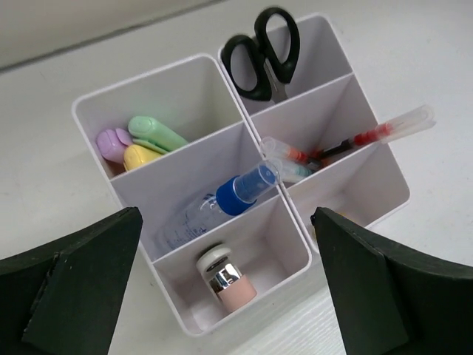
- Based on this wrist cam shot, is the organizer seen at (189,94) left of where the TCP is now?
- Yep.
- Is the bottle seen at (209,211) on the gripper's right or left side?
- Left.
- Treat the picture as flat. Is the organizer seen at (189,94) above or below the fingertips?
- Above.
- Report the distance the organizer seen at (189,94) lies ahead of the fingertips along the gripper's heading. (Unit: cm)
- Roughly 9.8 cm.
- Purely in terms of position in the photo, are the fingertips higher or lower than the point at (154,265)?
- Higher.
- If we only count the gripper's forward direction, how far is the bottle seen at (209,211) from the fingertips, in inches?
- Roughly 1.1 in.
